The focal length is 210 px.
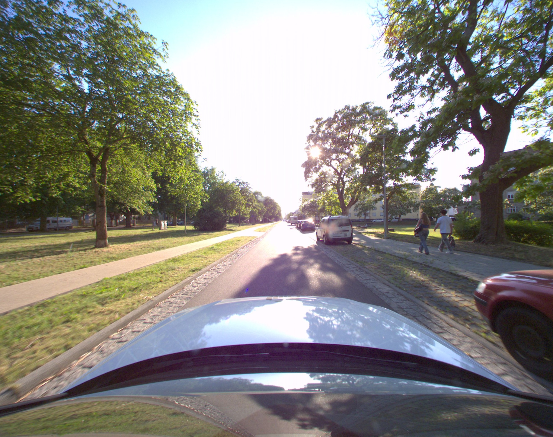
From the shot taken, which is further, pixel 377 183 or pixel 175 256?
pixel 377 183

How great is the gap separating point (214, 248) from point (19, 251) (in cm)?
828

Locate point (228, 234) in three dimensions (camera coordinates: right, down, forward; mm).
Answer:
(-5703, 1844, 22924)

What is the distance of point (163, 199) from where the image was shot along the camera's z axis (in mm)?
42738

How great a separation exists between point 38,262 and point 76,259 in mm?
831

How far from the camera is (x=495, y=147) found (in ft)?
26.2

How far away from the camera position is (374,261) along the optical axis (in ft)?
24.3

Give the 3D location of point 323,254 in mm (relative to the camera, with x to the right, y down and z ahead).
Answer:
(1902, 1640, 9191)

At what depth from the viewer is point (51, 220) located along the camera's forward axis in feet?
121

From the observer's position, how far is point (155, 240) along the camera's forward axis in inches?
530

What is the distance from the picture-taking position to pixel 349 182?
104 feet

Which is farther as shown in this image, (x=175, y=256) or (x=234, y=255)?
(x=234, y=255)

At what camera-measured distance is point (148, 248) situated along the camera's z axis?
34.1 feet

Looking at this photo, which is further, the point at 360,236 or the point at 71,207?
the point at 71,207

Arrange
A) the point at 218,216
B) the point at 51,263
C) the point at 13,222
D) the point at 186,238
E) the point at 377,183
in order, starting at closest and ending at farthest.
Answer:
the point at 51,263 < the point at 186,238 < the point at 377,183 < the point at 218,216 < the point at 13,222

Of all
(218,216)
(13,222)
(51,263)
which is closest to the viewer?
(51,263)

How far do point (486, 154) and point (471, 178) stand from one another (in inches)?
73.3

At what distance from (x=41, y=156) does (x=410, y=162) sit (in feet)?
56.5

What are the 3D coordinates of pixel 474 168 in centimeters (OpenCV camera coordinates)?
(837, -206, 891)

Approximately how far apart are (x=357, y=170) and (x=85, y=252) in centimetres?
2319

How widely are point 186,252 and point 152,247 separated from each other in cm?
266

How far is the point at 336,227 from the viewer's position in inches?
491

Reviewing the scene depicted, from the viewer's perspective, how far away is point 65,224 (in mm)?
39250
